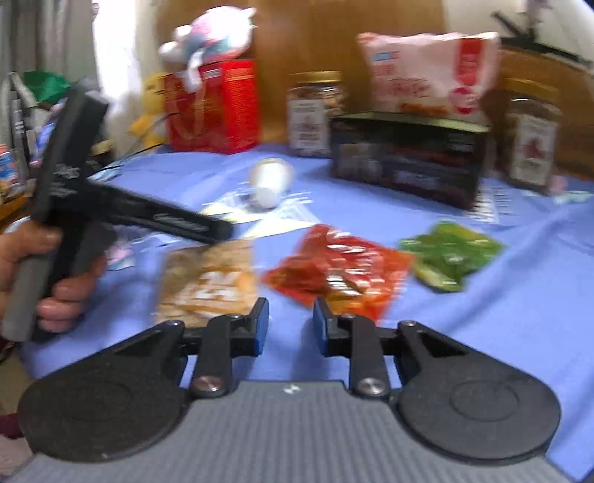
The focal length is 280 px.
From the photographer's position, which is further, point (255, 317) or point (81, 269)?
point (81, 269)

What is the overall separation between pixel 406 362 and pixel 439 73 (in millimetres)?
416

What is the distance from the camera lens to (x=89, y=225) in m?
0.141

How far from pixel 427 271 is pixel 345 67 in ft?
1.433

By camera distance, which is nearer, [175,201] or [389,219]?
[389,219]

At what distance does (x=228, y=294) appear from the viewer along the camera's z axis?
0.576 feet

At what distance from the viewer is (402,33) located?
0.353 metres

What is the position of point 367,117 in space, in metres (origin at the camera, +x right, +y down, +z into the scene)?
(0.091, -0.143, 0.297)

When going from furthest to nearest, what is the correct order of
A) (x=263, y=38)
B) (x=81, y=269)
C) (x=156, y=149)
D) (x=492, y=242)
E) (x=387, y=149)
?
(x=156, y=149) → (x=263, y=38) → (x=387, y=149) → (x=492, y=242) → (x=81, y=269)

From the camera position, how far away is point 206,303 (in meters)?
0.170

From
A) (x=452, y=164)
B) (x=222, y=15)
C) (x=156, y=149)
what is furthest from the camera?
(x=156, y=149)

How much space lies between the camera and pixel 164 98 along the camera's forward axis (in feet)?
1.744

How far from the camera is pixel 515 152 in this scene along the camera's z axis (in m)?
0.282

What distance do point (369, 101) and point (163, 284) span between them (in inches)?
17.88

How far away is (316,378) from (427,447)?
95mm

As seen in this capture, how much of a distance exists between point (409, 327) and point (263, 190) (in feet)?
0.730

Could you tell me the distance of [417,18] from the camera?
1.060ft

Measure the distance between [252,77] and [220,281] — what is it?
0.482 meters

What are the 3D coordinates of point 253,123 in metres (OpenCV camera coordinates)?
(-0.079, -0.244, 0.544)

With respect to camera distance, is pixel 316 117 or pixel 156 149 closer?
pixel 316 117

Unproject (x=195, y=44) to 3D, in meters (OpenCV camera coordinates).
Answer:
(-0.180, -0.367, 0.402)

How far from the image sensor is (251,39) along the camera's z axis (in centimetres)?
48.9

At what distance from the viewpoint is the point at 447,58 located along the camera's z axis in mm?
298
